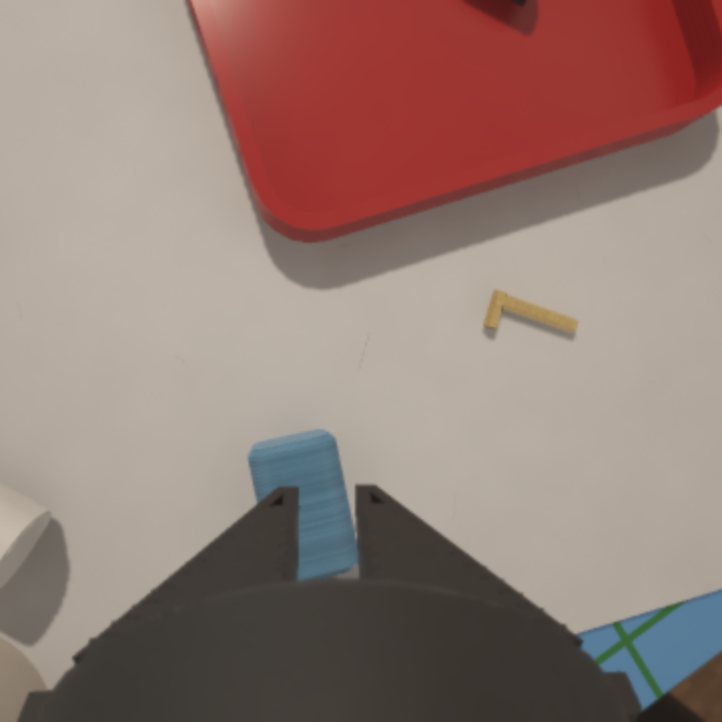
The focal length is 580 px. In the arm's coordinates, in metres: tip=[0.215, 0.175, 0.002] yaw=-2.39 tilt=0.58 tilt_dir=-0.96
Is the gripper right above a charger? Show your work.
Charger: at (317, 498)
Spot straight below the gripper: (308, 454)
Error right in the picture ≈ 0.003 m
Error up in the picture ≈ -0.014 m
Picture right, in the arm's axes = (cos(yaw), sin(yaw)) = (cos(-2.39), sin(-2.39)) = (-0.731, -0.683)
Picture up, in the arm's axes = (-sin(yaw), cos(yaw)) = (0.683, -0.731)
Move = error right * picture right + error up * picture up = 0.003 * (-0.731, -0.683) + (-0.014) * (0.683, -0.731) = (-0.012, 0.008) m
Goal = tip + move = (0.215, 0.175) + (-0.012, 0.008) = (0.203, 0.183) m
Distance to move = sqrt((-0.012)^2 + 0.008^2) = 0.014 m
Lined up (within 0.02 m)? 0.014 < 0.02, so yes
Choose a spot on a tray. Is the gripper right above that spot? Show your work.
Tray: at (448, 95)
Spot straight below the gripper: (308, 454)
Error right in the picture ≈ 0.057 m
Error up in the picture ≈ 0.131 m
Picture right, in the arm's axes = (cos(yaw), sin(yaw)) = (cos(-2.39), sin(-2.39)) = (-0.731, -0.683)
Picture up, in the arm's axes = (-sin(yaw), cos(yaw)) = (0.683, -0.731)
Move = error right * picture right + error up * picture up = 0.057 * (-0.731, -0.683) + 0.131 * (0.683, -0.731) = (0.048, -0.135) m
Goal = tip + move = (0.215, 0.175) + (0.048, -0.135) = (0.263, 0.040) m
Distance to move = sqrt(0.048^2 + (-0.135)^2) = 0.143 m
Lined up (within 0.02 m)? 0.143 >= 0.02, so no
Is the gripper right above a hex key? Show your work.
Hex key: at (528, 311)
Spot straight below the gripper: (308, 454)
Error right in the picture ≈ 0.086 m
Error up in the picture ≈ 0.048 m
Picture right, in the arm's axes = (cos(yaw), sin(yaw)) = (cos(-2.39), sin(-2.39)) = (-0.731, -0.683)
Picture up, in the arm's axes = (-sin(yaw), cos(yaw)) = (0.683, -0.731)
Move = error right * picture right + error up * picture up = 0.086 * (-0.731, -0.683) + 0.048 * (0.683, -0.731) = (-0.030, -0.094) m
Goal = tip + move = (0.215, 0.175) + (-0.030, -0.094) = (0.185, 0.081) m
Distance to move = sqrt((-0.030)^2 + (-0.094)^2) = 0.099 m
Lined up (within 0.02 m)? 0.099 >= 0.02, so no
